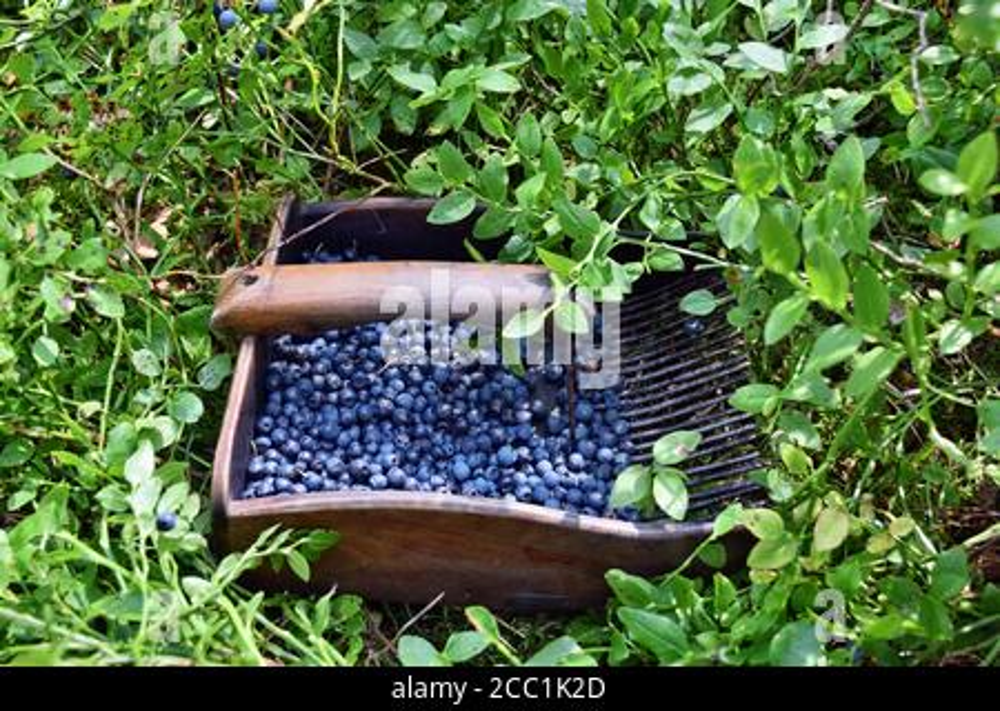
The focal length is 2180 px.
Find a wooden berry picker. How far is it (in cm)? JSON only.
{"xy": [472, 416], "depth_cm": 95.5}
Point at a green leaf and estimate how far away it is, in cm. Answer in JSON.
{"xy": [654, 634], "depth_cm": 84.4}
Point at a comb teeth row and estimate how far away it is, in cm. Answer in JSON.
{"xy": [690, 389], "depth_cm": 95.6}
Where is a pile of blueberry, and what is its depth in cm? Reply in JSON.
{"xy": [432, 423], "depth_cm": 95.7}
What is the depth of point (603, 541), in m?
0.881
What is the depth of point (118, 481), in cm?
91.2
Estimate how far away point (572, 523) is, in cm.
87.7
